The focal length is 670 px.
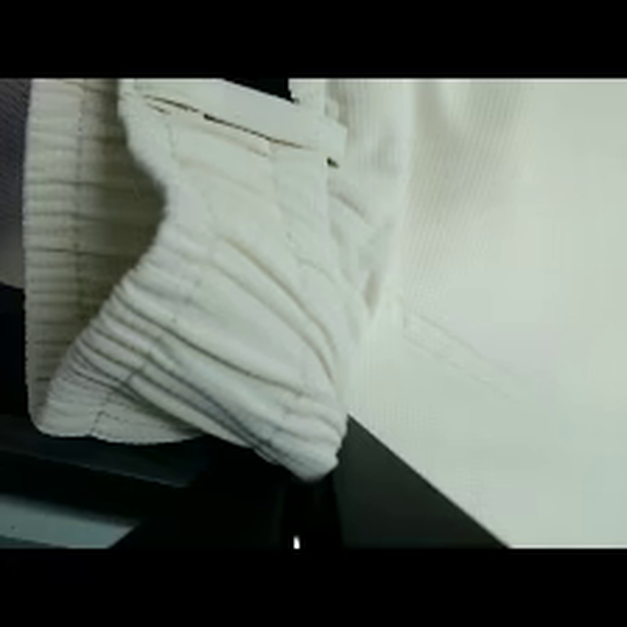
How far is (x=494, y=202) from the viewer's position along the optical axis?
0.208m

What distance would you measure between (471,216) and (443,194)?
1.2 centimetres

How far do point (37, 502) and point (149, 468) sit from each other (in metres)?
0.039

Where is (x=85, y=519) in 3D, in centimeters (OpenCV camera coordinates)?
(-7.0, 6.7, 22.9)

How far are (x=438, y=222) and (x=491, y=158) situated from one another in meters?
0.025

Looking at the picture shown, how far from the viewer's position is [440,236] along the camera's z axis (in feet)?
0.677

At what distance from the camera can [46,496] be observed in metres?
0.225

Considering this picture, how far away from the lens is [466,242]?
0.683ft

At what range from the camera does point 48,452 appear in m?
0.220

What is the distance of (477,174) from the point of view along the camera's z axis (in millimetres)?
205

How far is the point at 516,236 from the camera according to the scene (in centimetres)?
21.4

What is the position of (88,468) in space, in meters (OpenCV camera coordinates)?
(-0.068, 0.048, 0.224)

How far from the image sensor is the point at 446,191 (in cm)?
20.4

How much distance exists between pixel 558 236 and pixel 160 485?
15.6 centimetres

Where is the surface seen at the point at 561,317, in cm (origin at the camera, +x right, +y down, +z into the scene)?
(9.0, -0.2, 22.4)

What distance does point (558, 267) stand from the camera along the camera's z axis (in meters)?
0.221
